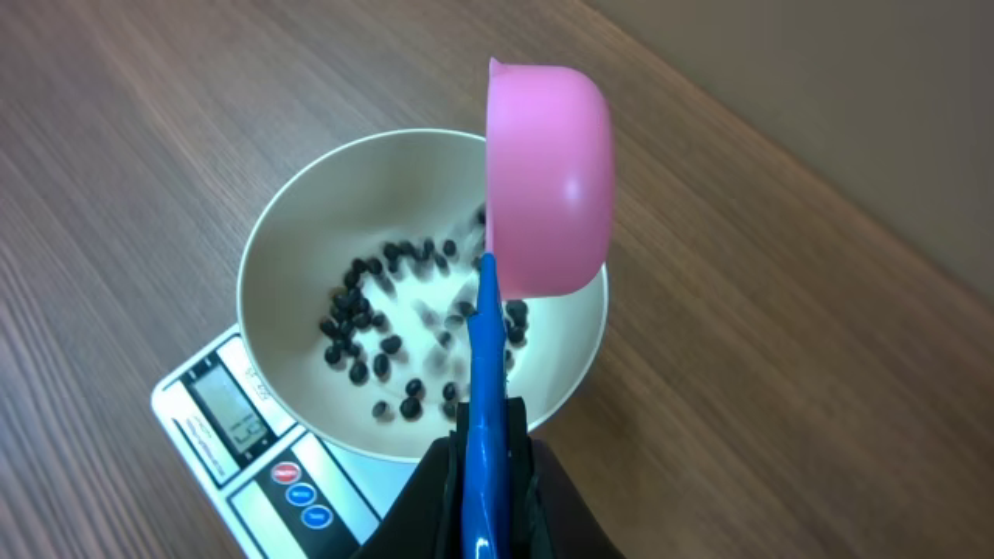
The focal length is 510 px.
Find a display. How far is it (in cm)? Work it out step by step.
Pixel: (215, 387)
Edge pixels: (215, 418), (246, 397)
Apparent span = √((246 - 215)² + (418 - 397)²) = 37 px
Physical span ≈ 2.0 cm
Depth = focal length · physical span / apparent span = 510 · 2.0 / 37 = 27.6 cm
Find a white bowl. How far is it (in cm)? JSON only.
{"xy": [392, 188], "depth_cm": 28.5}
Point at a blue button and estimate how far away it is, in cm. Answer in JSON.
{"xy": [316, 517], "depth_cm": 25.7}
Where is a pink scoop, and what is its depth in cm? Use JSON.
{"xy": [550, 149], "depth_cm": 12.8}
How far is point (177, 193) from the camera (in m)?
0.357
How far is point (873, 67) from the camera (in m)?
0.340
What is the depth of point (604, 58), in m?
0.449
